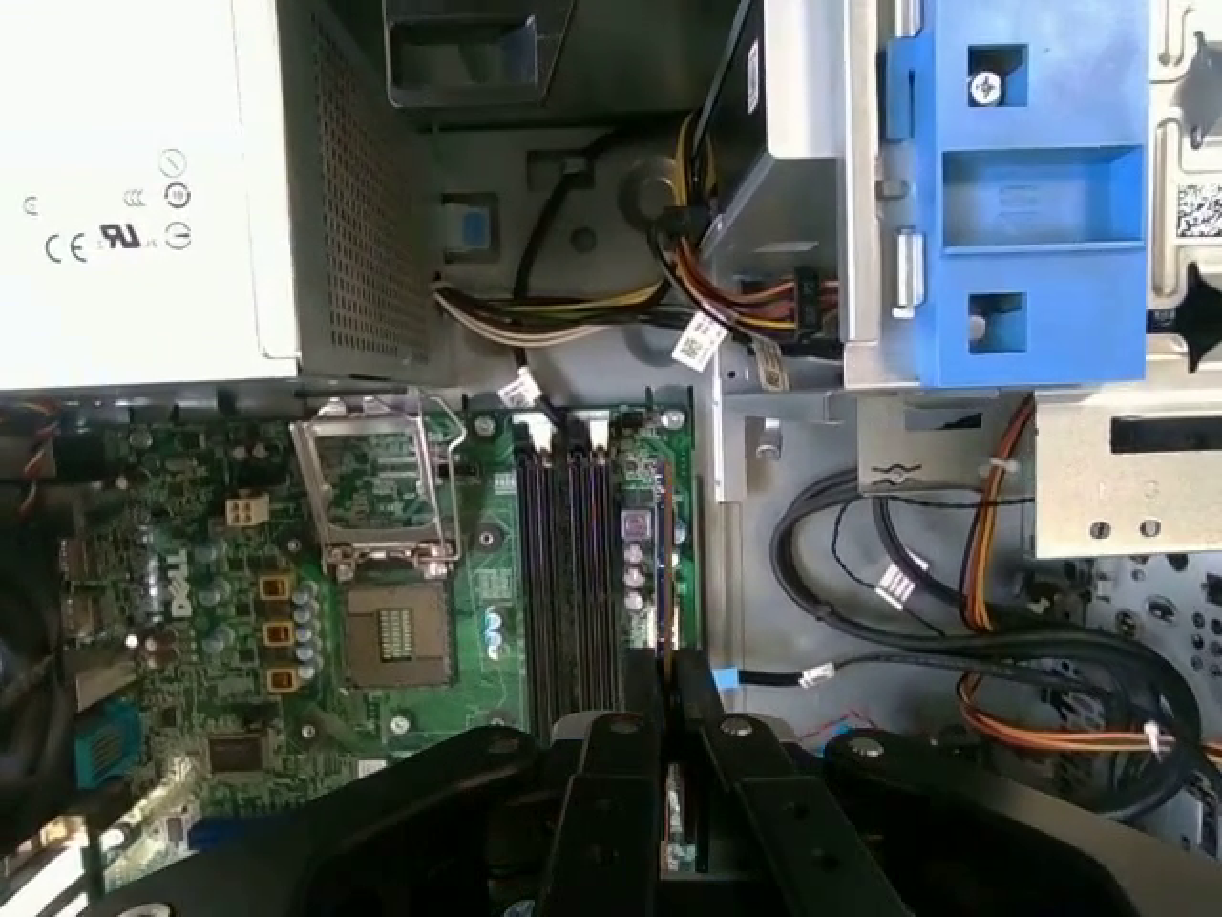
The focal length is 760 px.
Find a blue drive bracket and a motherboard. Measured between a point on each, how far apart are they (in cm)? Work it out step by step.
Blue drive bracket: pixel (1016, 106), depth ≈ 13.5 cm
Motherboard: pixel (298, 663), depth ≈ 29.6 cm
Offset across the image ≈ 24.3 cm
Depth offset = 29.6 - 13.5 = 16.1 cm
Total distance = √(offset across the image² + depth offset²) = √(24.3² + 16.1²) = 29.1 cm
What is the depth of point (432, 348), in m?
0.264
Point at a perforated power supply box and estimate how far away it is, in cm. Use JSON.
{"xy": [214, 176], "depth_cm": 14.3}
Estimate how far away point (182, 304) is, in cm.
14.5
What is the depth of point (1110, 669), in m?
0.262
